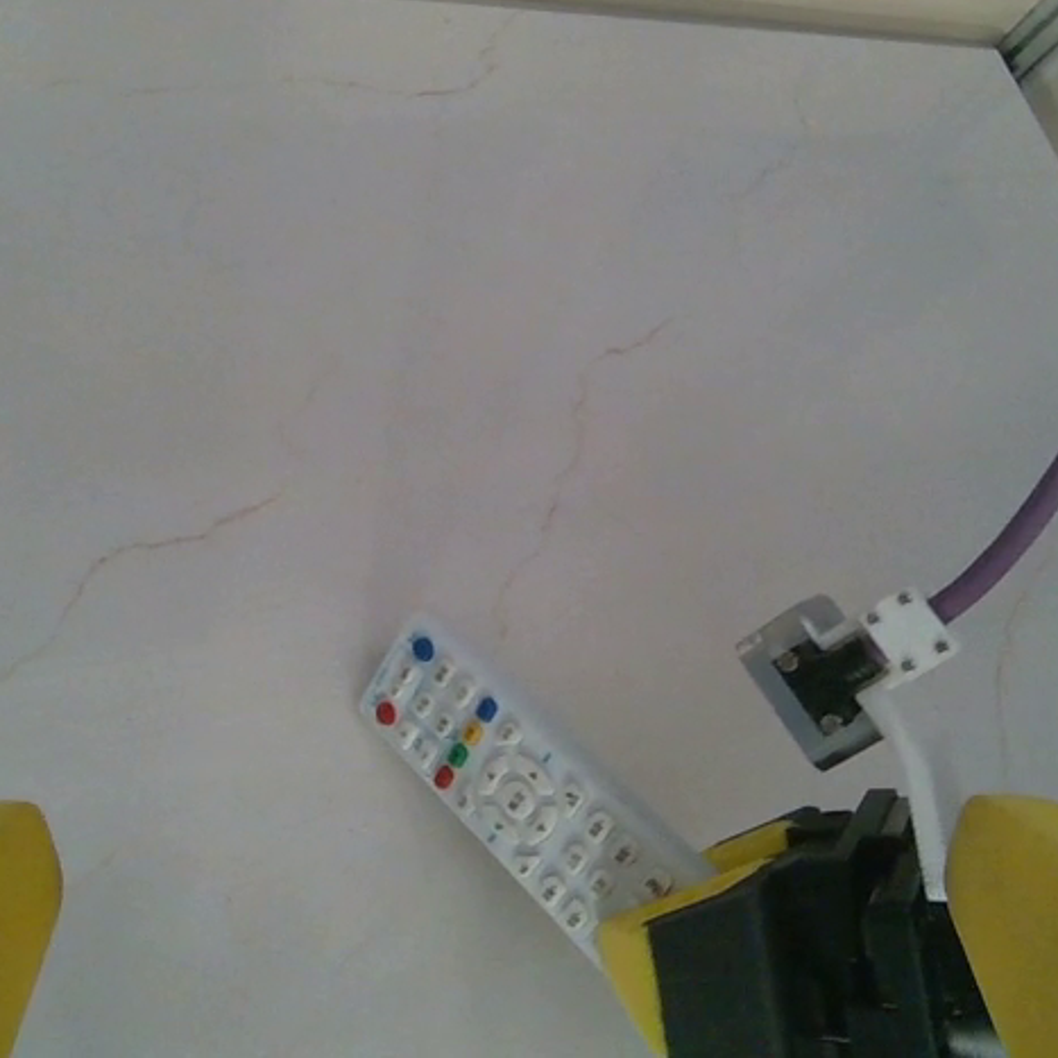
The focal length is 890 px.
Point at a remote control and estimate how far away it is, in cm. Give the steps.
Location: (562, 825)
Endpoints: (479, 838), (569, 739)
Size in the image = √((569 - 479)² + (838 - 739)²) = 134 px
Actual size ≈ 4.8 cm
Depth = focal length × actual size / size in the image = 890 × 4.8 / 134 = 31.9 cm
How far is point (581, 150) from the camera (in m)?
0.490
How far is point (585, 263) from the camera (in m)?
0.461
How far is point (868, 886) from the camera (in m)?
0.229
